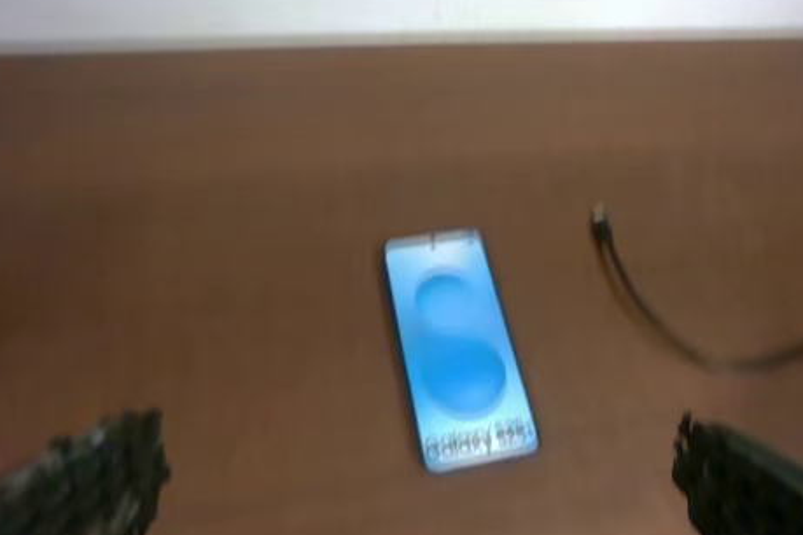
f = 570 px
### you're the gripper. is the phone at <476, 429> less than 50 cm from your fingertips?
A. Yes B. No
A

